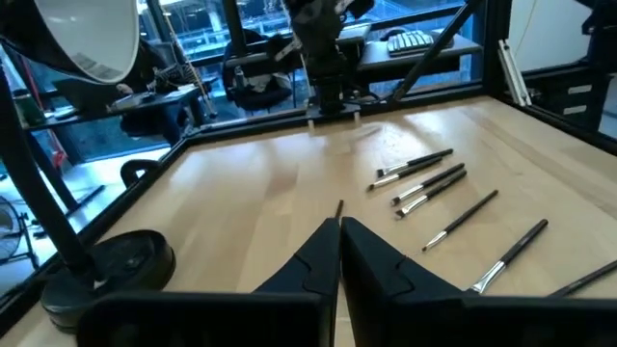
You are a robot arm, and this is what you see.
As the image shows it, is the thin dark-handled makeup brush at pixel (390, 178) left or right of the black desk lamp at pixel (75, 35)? right
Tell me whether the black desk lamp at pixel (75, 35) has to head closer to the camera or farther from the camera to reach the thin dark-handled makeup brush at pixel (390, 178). farther
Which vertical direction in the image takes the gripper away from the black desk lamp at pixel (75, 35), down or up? down
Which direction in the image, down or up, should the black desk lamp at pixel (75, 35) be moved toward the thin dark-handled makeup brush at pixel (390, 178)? down
